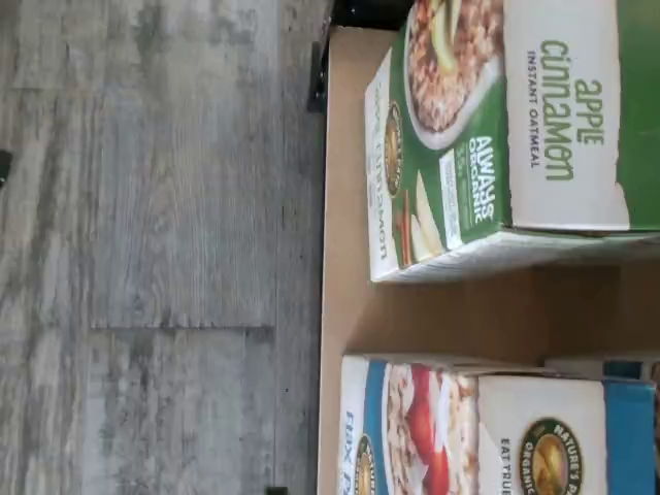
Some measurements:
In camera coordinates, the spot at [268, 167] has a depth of 481 millimeters.
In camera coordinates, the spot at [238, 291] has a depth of 464 millimeters.
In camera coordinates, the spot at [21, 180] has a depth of 459 millimeters.
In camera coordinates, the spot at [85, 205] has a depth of 461 millimeters.
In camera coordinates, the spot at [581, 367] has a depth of 353 millimeters.
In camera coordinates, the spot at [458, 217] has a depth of 233 millimeters.
